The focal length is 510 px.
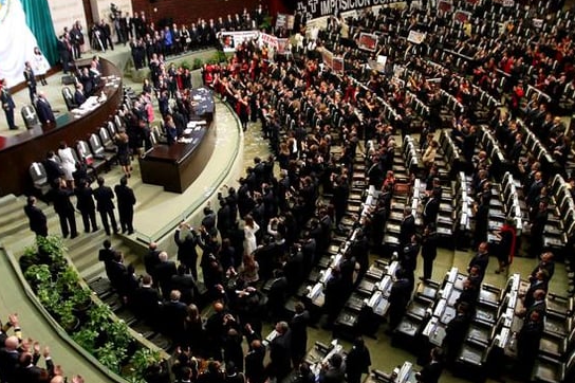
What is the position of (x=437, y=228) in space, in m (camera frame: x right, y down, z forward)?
(3.30, 0.80, 11.13)

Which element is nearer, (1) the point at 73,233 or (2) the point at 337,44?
(1) the point at 73,233

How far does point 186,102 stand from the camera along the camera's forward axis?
1596cm

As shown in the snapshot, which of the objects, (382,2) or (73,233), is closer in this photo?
(73,233)

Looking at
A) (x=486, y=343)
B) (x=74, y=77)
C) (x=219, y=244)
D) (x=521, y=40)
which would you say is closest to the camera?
(x=486, y=343)

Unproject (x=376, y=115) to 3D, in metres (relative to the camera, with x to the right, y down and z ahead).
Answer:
(2.89, -2.45, 16.26)

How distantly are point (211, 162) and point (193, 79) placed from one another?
10.1 m

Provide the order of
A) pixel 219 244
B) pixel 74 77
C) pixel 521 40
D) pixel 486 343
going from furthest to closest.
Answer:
1. pixel 521 40
2. pixel 74 77
3. pixel 219 244
4. pixel 486 343

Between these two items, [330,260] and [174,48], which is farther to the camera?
[174,48]

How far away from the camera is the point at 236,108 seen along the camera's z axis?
1874 cm

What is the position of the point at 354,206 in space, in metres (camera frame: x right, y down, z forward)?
(1.67, 0.38, 12.60)

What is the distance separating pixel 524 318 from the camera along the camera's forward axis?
7461 mm

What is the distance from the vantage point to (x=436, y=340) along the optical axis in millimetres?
7945

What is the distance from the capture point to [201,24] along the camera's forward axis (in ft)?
83.2

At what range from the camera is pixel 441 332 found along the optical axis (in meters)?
8.05

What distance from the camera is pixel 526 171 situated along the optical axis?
12683 millimetres

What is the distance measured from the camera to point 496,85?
18.4 metres

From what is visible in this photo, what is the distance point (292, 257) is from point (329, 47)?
1704cm

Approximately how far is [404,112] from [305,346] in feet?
34.6

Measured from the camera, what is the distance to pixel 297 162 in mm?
13201

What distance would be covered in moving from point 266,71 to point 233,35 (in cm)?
406

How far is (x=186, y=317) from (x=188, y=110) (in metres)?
9.26

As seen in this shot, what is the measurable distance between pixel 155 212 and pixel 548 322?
838 centimetres
